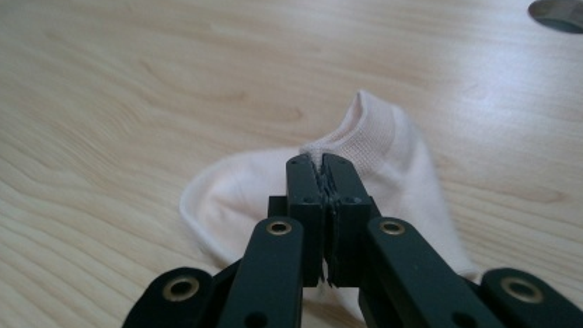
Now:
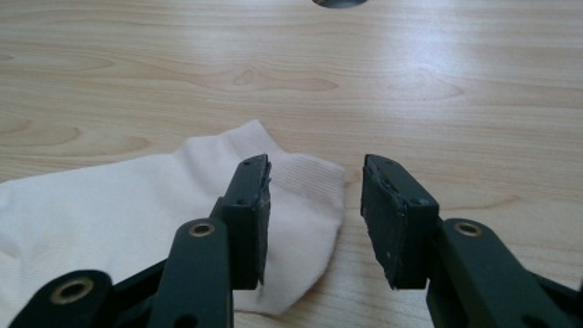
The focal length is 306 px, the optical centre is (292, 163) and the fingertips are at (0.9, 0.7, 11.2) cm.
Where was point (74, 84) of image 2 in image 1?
[283, 64]
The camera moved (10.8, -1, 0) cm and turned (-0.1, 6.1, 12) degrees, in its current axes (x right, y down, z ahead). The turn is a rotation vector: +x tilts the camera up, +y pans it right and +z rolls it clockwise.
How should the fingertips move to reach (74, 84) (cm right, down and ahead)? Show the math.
Same point in image 1: (283, 64)
Lens distortion: small
Without the rotation = (283, 64) rotated by (0.1, -6.1, -12) degrees = (230, 70)
Parallax in x = 230 - 74 = 156 px
Pixels from centre = 230 - 292 = -62 px
Depth = (focal length * move right - pixels from centre * move ahead) / parallax = (306 * 10.8 - (-62) * 0) / 156 = (3304.8 - 0) / 156 = 3304.8 / 156 = 21.2 cm
Right of the camera = (x - centre x) * depth / focal length = (74 - 292) * 21.2 / 306 = -15.1 cm
Down from the camera = (y - centre y) * depth / focal length = (84 - 163) * 21.2 / 306 = -5.5 cm
Offset = (right, down, depth) - fingertips = (-15.1, -5.5, 21.2) - (0.9, 0.7, 11.2) = (-16.0, -6.2, 10.0) cm
Would the fingertips close on that exact spot? no
